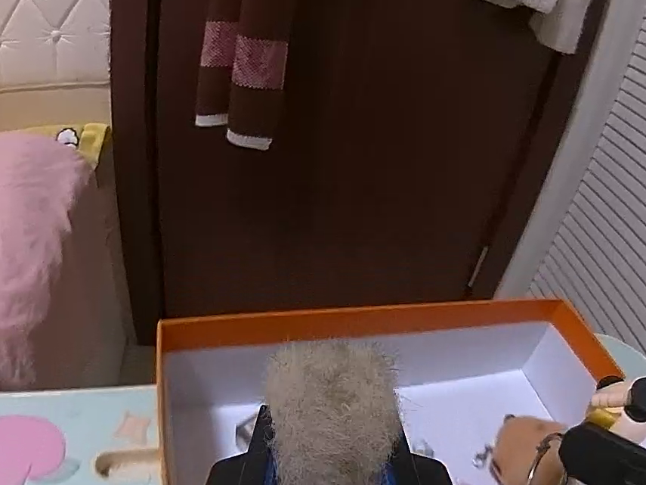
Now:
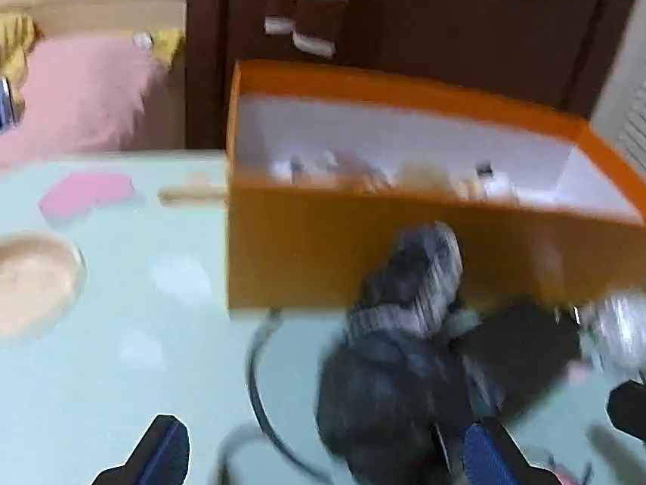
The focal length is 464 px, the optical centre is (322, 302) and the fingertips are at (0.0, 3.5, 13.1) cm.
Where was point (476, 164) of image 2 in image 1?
[438, 368]
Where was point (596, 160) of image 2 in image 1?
[567, 337]
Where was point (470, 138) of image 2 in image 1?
[431, 346]
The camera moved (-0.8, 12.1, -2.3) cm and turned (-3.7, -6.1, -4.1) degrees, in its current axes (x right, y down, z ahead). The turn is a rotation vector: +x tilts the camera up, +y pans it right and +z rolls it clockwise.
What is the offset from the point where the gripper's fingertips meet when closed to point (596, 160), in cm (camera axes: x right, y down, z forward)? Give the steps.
Same point in image 1: (567, 337)
Lens distortion: too large to triangulate
Depth by eye ≈ 26.8 cm
Right of the camera ≈ 18.9 cm
Down from the camera ≈ -9.8 cm
Offset = (right, down, depth) - fingertips = (18.9, -9.8, 26.8) - (0.0, 3.5, 13.1) = (18.9, -13.3, 13.7) cm
If I closed now, would that point be between the fingertips? no
